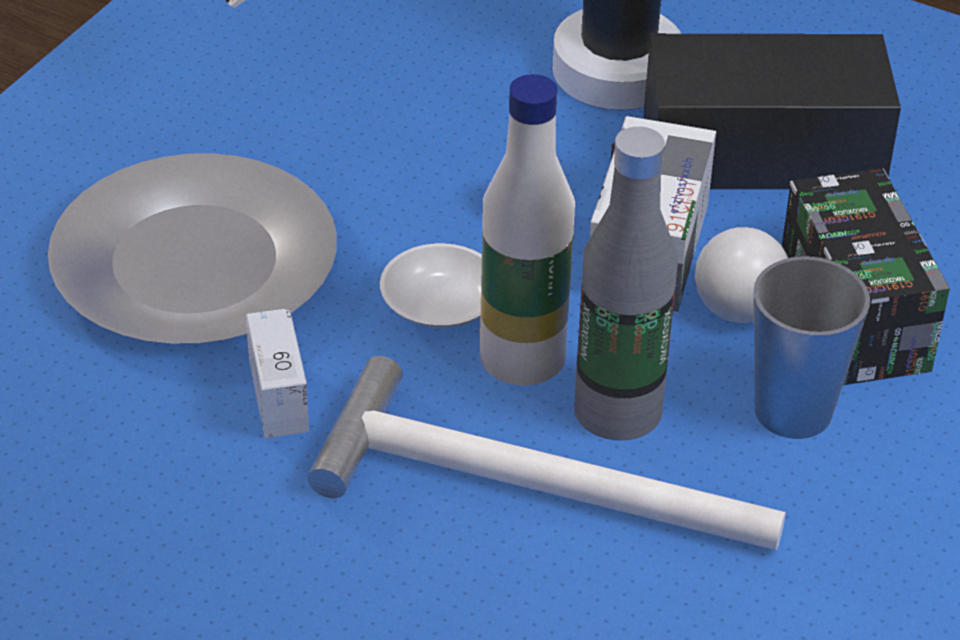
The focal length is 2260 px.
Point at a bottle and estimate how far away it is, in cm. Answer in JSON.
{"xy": [627, 298], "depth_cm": 141.9}
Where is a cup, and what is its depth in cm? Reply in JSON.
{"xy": [801, 358], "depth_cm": 144.8}
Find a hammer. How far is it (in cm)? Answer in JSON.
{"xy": [519, 466], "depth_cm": 145.8}
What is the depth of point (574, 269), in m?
1.631
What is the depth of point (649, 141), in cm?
137.1
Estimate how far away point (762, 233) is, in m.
1.567
